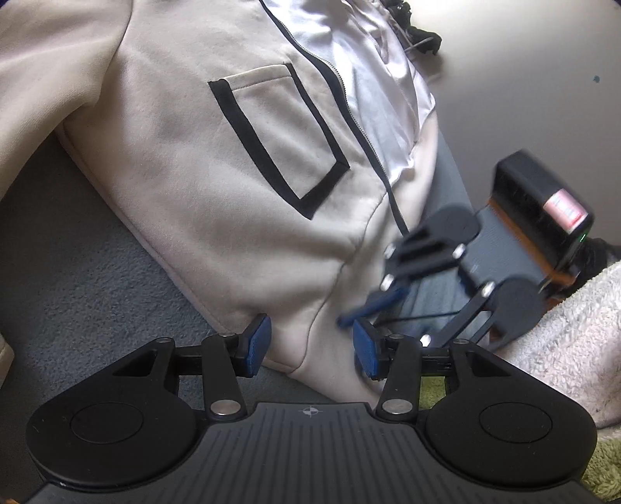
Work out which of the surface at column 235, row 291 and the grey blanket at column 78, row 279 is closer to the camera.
the grey blanket at column 78, row 279
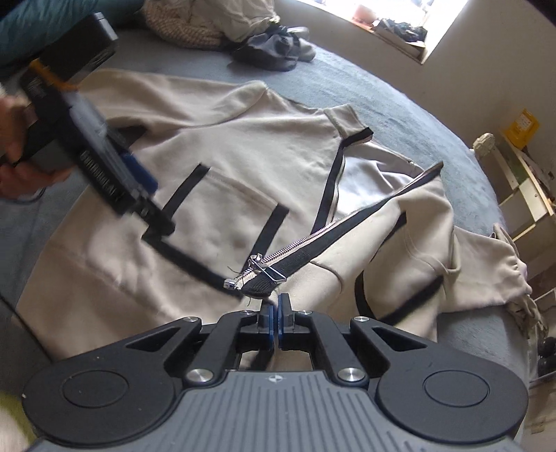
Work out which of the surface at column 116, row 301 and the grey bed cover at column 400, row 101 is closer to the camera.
the surface at column 116, row 301
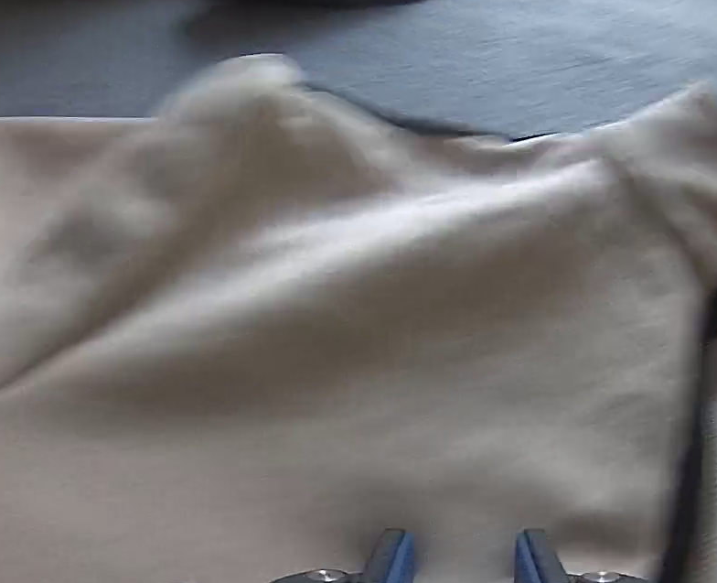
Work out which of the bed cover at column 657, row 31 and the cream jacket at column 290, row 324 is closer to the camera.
the cream jacket
